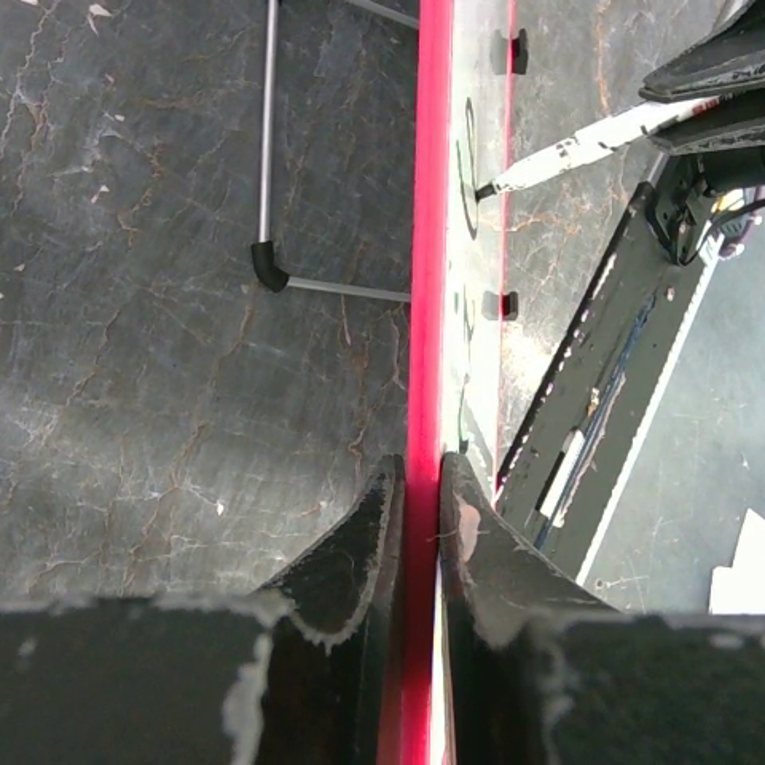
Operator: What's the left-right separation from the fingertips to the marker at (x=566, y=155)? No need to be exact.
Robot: Relative to the jaws, the side-to-side position of the marker at (x=566, y=155) is 0.04 m to the right.
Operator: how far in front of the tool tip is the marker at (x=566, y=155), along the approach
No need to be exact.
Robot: Projected onto the approach axis, the distance from the fingertips to the marker at (x=566, y=155) comes to 0.10 m.
